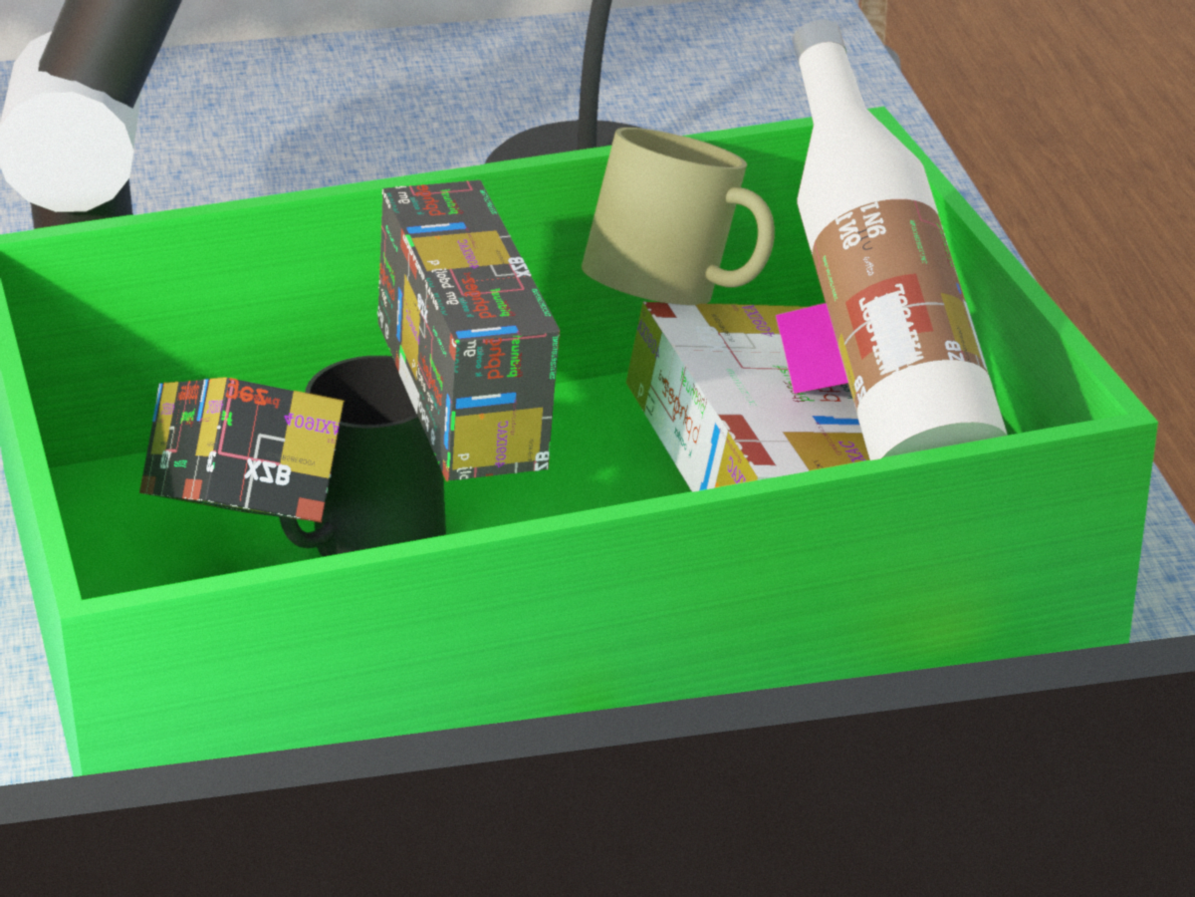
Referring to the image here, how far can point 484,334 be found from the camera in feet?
5.031

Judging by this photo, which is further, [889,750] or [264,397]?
[264,397]

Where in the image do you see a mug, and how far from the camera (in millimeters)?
(374, 464), 1637 millimeters

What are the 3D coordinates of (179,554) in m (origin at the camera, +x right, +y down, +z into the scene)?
(-0.257, 0.065, 1.701)

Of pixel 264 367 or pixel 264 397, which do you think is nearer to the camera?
pixel 264 397

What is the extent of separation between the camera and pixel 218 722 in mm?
1436

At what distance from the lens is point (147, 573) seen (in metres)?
1.684

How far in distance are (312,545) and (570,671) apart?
244 mm

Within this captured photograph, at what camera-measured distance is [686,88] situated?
223.7 cm

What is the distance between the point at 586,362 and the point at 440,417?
29.6 cm

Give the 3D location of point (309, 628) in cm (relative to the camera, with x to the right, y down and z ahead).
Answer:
(-14.8, 9.2, 142.0)

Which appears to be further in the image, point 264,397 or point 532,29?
point 532,29

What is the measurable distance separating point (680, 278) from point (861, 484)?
28.1cm

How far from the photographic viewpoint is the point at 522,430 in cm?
157.5

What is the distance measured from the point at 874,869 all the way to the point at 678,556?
1.546ft

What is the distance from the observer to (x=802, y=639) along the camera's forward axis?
5.003 ft

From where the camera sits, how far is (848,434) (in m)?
1.613

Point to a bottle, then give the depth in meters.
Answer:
(886, 270), 1.546 meters

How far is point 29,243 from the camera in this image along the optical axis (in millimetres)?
1690
